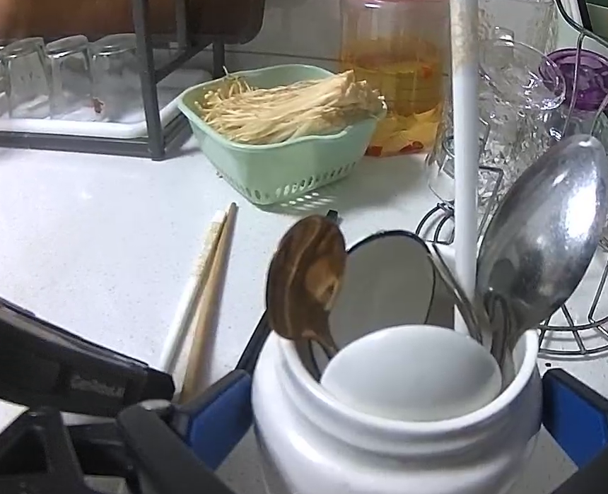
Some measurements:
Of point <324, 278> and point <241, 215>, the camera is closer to point <324, 278>.
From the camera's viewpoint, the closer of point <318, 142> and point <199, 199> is point <318, 142>.
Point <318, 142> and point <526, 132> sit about one hundred thirty-six millimetres from each other.
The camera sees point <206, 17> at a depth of four hundred forty-nine millimetres.
